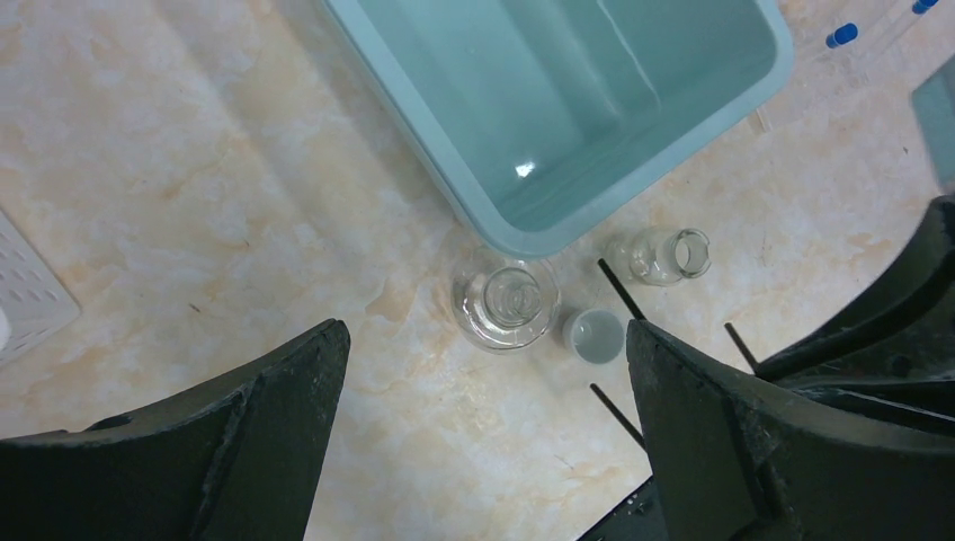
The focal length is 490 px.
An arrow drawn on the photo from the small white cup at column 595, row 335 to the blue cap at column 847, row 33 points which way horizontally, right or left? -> right
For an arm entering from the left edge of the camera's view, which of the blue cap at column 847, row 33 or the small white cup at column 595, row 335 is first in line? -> the small white cup
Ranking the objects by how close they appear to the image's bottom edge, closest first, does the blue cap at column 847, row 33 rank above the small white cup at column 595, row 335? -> no
